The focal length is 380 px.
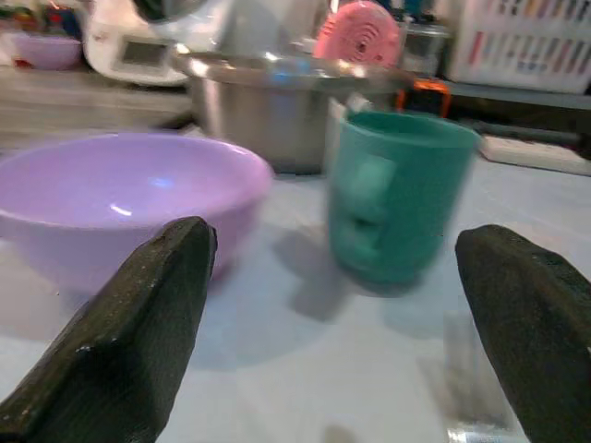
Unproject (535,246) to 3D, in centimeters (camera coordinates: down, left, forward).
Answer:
(0.7, -5.2, 8.1)

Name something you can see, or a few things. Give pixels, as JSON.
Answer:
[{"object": "spoon", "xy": [476, 393]}]

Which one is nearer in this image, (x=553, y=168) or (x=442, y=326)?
(x=442, y=326)

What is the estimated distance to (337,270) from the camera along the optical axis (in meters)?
0.241

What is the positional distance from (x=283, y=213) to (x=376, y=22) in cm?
40.7

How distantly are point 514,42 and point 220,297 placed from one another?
0.608m

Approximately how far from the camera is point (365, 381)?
16.6cm

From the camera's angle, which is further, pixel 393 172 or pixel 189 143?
pixel 189 143

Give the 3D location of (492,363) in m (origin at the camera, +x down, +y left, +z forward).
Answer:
(0.034, -0.045, 0.085)

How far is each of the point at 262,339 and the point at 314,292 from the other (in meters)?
0.048

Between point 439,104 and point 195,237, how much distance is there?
542 mm

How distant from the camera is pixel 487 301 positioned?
0.087 m

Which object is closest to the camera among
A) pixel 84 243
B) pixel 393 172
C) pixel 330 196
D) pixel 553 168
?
pixel 84 243

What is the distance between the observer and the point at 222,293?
0.213 m

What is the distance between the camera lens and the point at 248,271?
23.3 centimetres

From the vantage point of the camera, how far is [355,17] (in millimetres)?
559

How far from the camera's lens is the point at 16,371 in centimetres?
15.8

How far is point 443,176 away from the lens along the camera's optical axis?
18.2 cm
